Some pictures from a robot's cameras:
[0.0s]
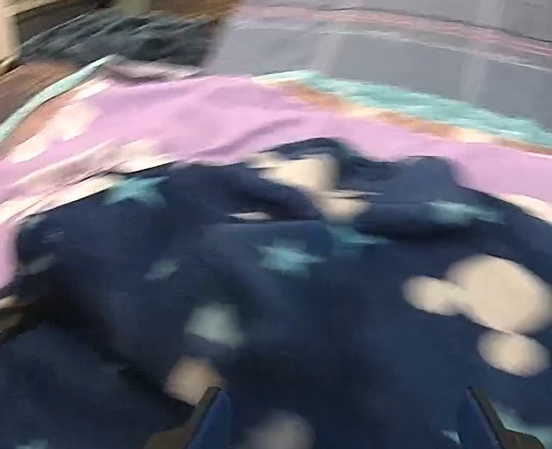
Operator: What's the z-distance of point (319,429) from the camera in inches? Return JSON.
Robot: {"estimate_in": 7.3}
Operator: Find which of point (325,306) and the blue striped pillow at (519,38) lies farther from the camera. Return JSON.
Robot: {"estimate": "blue striped pillow at (519,38)"}
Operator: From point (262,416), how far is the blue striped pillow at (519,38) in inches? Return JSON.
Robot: {"estimate_in": 34.5}
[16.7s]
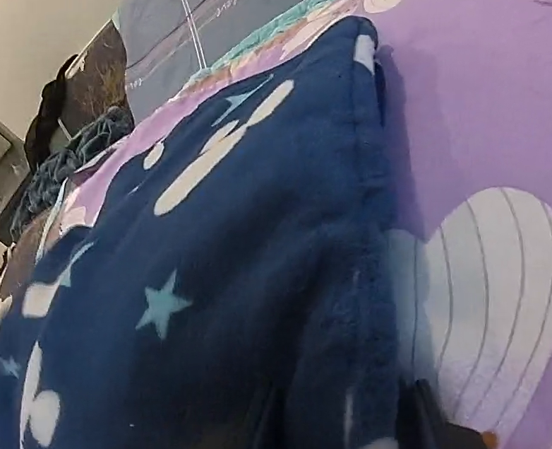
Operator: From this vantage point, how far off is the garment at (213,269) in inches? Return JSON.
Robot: {"estimate_in": 5.5}
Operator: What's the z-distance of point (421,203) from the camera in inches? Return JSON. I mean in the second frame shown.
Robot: {"estimate_in": 6.1}
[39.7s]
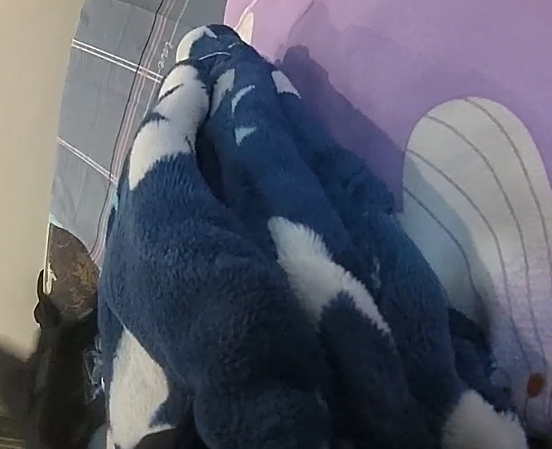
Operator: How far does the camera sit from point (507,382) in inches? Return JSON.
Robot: {"estimate_in": 3.7}
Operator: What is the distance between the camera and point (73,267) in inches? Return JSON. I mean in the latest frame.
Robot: {"estimate_in": 56.3}
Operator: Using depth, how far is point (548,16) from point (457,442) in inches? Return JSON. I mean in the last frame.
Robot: {"estimate_in": 4.4}
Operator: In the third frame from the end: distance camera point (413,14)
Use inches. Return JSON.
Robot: {"estimate_in": 32.5}
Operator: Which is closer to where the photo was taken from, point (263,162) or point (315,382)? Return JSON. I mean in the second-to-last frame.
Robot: {"estimate": "point (315,382)"}
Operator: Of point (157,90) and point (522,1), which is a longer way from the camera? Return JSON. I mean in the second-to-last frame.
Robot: {"estimate": "point (157,90)"}
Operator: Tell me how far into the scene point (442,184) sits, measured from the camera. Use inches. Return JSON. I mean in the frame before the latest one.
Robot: {"estimate_in": 6.1}
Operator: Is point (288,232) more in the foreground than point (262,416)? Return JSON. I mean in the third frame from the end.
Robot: {"estimate": false}
